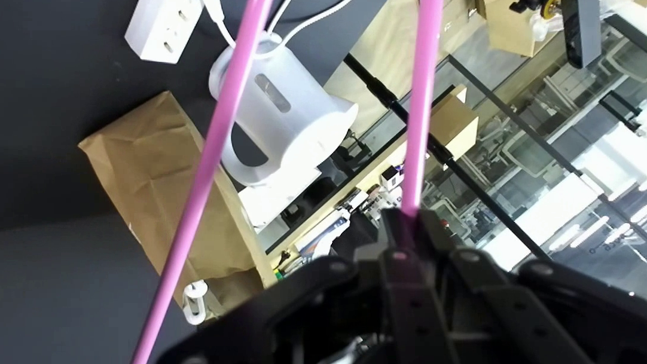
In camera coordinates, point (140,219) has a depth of 528 millimetres.
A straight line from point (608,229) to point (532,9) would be 3363 millimetres long.
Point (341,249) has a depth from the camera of 2142 millimetres.
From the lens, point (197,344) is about 89 millimetres away.
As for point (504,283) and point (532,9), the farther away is point (532,9).
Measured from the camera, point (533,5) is 634 millimetres away.
